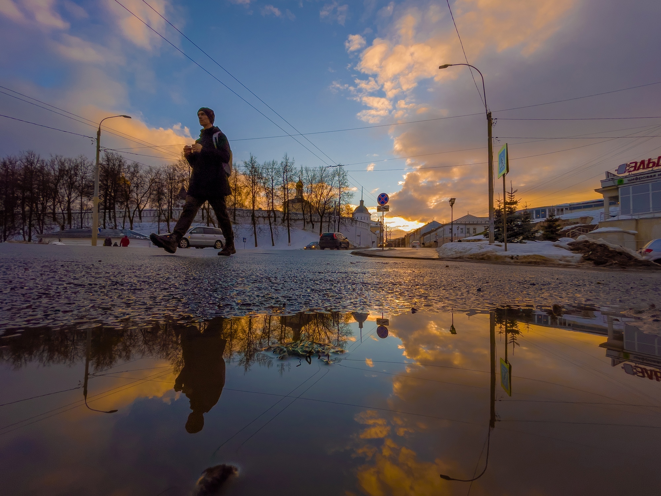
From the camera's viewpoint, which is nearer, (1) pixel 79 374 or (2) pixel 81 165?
(1) pixel 79 374

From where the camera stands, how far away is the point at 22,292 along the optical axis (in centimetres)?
276

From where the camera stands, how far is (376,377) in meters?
1.20

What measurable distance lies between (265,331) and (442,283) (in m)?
3.22

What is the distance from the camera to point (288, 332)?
183 cm

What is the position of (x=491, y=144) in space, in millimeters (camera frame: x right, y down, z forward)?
(7421, -4782, 15680)

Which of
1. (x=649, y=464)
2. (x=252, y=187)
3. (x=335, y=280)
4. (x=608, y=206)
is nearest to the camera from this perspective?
(x=649, y=464)

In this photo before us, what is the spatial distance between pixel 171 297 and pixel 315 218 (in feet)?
202

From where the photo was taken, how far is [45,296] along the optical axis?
2.62 metres

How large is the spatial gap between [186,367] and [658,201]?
4509 cm

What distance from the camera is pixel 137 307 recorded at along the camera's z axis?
231 cm

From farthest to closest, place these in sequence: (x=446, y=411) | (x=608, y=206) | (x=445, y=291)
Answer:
(x=608, y=206), (x=445, y=291), (x=446, y=411)

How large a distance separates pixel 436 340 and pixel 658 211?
143ft

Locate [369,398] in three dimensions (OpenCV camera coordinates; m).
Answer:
(0.12, 0.45, 1.02)

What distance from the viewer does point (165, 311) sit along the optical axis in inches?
86.9

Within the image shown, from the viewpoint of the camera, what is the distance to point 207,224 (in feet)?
141

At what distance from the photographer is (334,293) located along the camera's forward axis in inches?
131

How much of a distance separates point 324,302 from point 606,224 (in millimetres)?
42600

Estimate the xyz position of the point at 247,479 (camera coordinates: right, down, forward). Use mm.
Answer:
(-157, 440, 645)

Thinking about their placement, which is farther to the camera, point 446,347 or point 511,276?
point 511,276

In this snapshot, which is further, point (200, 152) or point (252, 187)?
point (252, 187)

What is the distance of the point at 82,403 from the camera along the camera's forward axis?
3.10 ft

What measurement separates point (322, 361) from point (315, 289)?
215 centimetres
